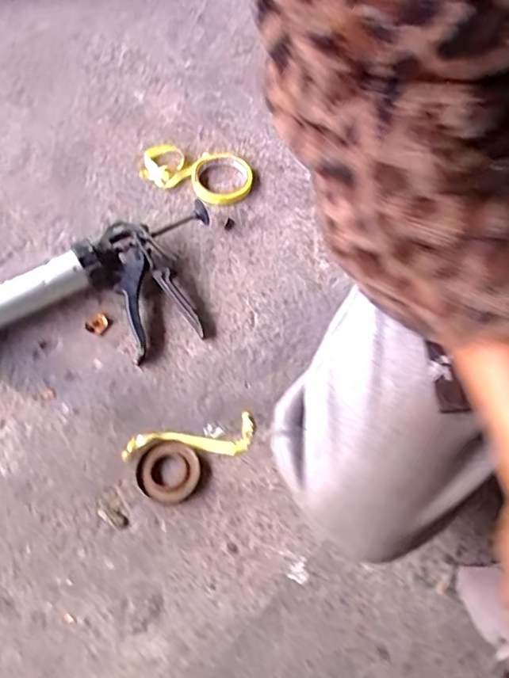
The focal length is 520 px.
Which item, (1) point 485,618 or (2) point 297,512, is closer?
(1) point 485,618

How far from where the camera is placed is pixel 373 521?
0.411 metres

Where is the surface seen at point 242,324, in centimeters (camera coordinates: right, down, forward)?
(-1.7, -2.1, 73.0)

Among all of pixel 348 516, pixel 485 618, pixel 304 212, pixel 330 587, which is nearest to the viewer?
pixel 348 516

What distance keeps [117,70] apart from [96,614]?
2.945ft

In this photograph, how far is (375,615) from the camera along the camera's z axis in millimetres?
565

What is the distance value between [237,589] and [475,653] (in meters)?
0.264

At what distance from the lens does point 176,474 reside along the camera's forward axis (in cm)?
62.1

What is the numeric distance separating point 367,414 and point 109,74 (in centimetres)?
85.1

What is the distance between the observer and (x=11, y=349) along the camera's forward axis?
0.703 m

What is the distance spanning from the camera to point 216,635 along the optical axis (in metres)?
0.555

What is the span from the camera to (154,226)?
31.46 inches

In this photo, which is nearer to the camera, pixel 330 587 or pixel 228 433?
pixel 330 587

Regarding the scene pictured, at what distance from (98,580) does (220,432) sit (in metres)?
0.214

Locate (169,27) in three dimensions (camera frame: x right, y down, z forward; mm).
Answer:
(-168, -616, 1025)

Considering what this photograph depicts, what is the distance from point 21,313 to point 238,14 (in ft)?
2.560

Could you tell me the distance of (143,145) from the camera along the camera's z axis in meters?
0.878

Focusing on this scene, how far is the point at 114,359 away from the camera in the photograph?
69.7 centimetres

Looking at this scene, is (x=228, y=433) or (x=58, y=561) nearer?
(x=58, y=561)

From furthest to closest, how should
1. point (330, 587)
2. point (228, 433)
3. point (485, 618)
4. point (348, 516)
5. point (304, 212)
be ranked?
1. point (304, 212)
2. point (228, 433)
3. point (330, 587)
4. point (485, 618)
5. point (348, 516)

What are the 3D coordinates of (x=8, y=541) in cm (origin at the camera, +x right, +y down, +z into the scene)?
(-27.9, 23.0, 58.9)

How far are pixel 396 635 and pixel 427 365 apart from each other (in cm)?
34.0

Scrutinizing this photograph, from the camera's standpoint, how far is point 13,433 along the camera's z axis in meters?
0.650
